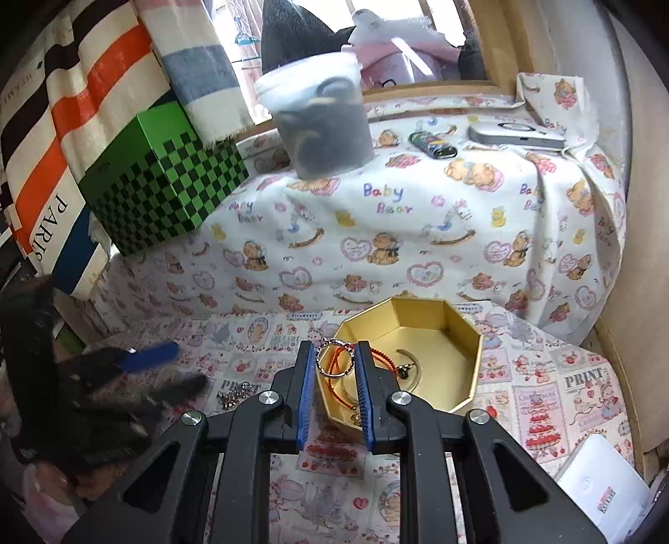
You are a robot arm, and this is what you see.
Question: What's the depth to the gold octagonal box at (x=435, y=331)?
Answer: The depth is 0.219 m.

Question: Report the depth value at the lighter at (x=433, y=144).
Answer: Looks like 0.183 m.

Question: i need the depth for the green checkered box at (x=163, y=184)
Answer: The depth is 0.185 m.

Question: Which is farther from the spot the photo was taken from, the spot at pixel (x=209, y=116) or the spot at pixel (x=184, y=386)?
Answer: Looks like the spot at pixel (x=209, y=116).

Question: From the camera's point of view, is the spot at pixel (x=272, y=144) or the lidded plastic tub at (x=322, y=126) farther away?
Answer: The spot at pixel (x=272, y=144) is farther.

Question: between the spot at pixel (x=365, y=301) and the spot at pixel (x=383, y=192) which is further from camera
Answer: Probably the spot at pixel (x=365, y=301).

Question: Need to know if the spot at pixel (x=412, y=153) is further from the camera than the spot at pixel (x=309, y=298). Reply YES or NO.
Answer: NO

